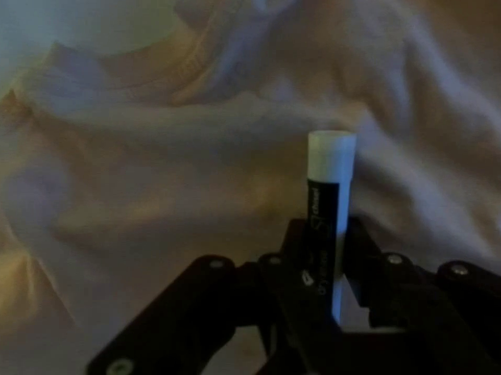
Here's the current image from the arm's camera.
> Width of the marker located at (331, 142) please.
1.6 cm
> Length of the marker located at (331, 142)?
7.0 cm
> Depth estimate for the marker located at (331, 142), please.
14.7 cm
